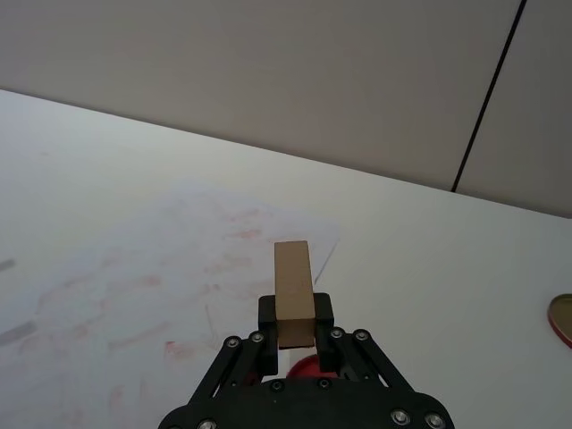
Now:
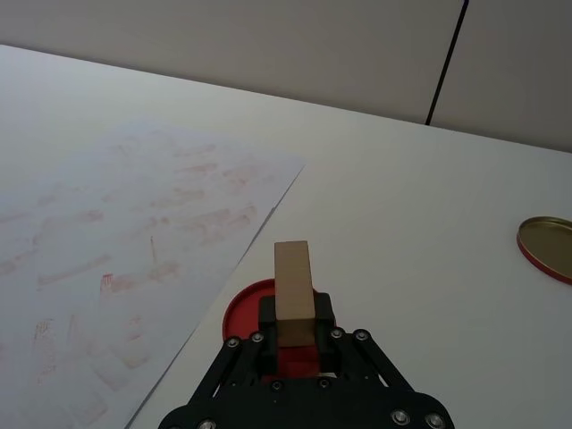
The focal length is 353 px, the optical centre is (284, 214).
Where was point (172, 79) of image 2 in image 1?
[214, 141]
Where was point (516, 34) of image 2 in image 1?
[540, 119]
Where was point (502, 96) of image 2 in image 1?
[528, 170]
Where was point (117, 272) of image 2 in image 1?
[178, 339]
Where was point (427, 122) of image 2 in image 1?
[453, 189]
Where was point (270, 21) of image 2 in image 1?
[309, 96]
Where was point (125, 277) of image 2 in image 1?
[185, 345]
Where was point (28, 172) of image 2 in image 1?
[91, 235]
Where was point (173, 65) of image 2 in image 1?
[216, 128]
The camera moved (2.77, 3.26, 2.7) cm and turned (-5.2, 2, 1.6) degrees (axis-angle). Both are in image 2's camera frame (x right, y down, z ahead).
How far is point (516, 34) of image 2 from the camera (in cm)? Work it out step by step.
Match in image 1: (540, 119)
Lens distortion: small
With the camera's turn undone = (540, 119) rotated by (5.2, -2, -1.6) degrees = (526, 79)
Shift in y = 79 - 34 = 45 px
Pixels from centre = 79 - 214 = -135 px
Depth = (focal length · move down - pixels from centre · move ahead) / shift = (353 · 3.26 - (-135) · 2.7) / 45 = (1150.78 - (-364.5)) / 45 = 1515.28 / 45 = 33.7 cm
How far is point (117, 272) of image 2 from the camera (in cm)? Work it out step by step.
Match in image 1: (178, 339)
Lens distortion: small
With the camera's turn undone = (178, 339) rotated by (5.2, -2, -1.6) degrees = (171, 308)
Shift in x = 171 - 117 = 54 px
Pixels from centre = 171 - 284 = -113 px
Depth = (focal length · move right - pixels from centre · move ahead) / shift = (353 · 2.77 - (-113) · 2.7) / 54 = (977.81 - (-305.1)) / 54 = 1282.91 / 54 = 23.8 cm
